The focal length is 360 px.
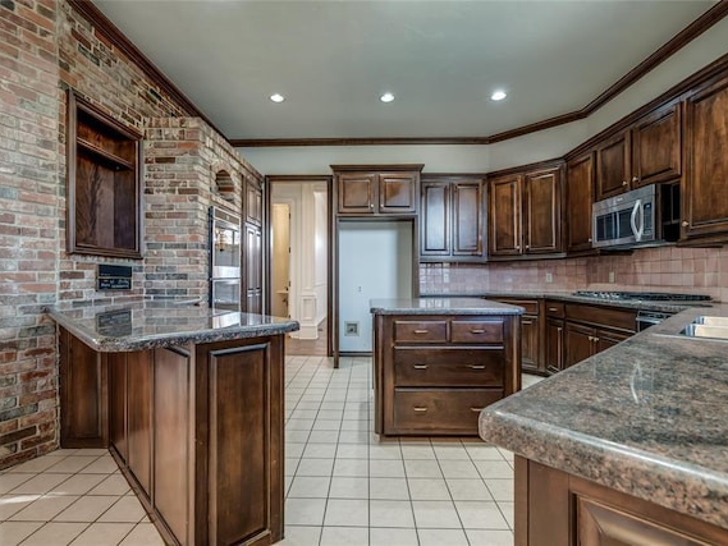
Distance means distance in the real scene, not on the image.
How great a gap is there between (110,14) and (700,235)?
4.28m

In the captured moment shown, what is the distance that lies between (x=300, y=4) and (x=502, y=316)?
249cm

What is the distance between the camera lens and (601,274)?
147 inches

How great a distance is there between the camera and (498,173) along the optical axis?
174 inches

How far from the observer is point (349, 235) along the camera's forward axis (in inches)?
193

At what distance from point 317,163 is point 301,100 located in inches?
44.4

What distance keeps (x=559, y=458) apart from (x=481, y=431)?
0.35 ft

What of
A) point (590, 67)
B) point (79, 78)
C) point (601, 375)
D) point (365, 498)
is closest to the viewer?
point (601, 375)

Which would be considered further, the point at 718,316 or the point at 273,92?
the point at 273,92

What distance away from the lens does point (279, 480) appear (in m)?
1.52

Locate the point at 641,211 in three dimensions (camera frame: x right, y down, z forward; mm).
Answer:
(2143, -474, 2770)

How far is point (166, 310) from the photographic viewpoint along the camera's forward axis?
6.64ft

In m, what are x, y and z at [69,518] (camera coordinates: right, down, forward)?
(-1.38, 1.15, 1.67)

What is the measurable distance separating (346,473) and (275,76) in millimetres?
3269

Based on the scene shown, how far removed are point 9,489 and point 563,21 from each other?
14.6ft

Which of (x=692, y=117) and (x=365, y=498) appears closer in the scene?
(x=365, y=498)

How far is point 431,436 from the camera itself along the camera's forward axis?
2.46 meters

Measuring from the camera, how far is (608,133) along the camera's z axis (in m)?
3.25

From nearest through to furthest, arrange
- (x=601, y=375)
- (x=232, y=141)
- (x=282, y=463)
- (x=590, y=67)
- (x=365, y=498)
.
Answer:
(x=601, y=375), (x=282, y=463), (x=365, y=498), (x=590, y=67), (x=232, y=141)

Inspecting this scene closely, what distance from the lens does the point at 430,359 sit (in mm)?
2421

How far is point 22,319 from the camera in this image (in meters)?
2.07

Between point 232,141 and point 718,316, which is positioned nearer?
point 718,316

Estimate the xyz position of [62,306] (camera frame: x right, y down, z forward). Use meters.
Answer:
(-1.88, 0.21, 2.23)
